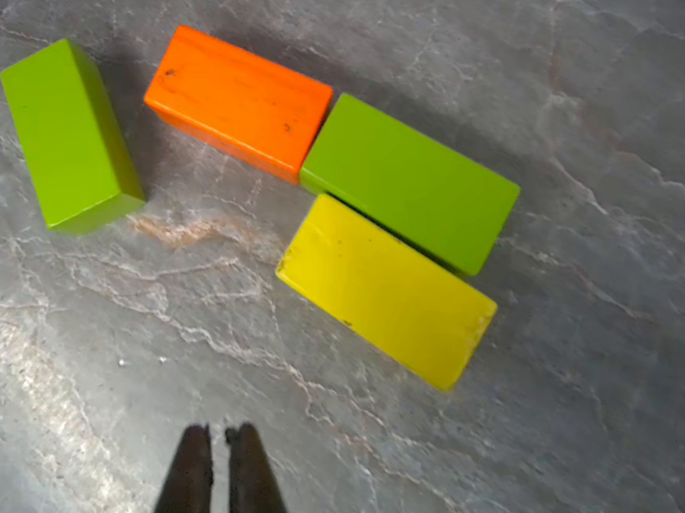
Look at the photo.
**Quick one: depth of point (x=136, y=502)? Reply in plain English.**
Looks like 18.7 centimeters.

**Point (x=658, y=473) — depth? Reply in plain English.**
Its depth is about 20.4 centimeters.

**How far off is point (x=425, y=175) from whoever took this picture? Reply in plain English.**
Point (x=425, y=175) sits about 16.9 centimeters away.

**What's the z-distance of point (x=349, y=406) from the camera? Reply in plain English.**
It's about 19.5 centimeters away.

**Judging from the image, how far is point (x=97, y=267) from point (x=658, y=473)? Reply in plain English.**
Roughly 19.8 centimeters in a straight line.

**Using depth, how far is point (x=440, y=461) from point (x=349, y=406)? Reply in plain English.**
I get 3.3 centimeters.

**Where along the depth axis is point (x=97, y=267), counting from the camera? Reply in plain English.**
Looks like 18.8 centimeters.

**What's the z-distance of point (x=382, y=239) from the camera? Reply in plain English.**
Looks like 16.7 centimeters.

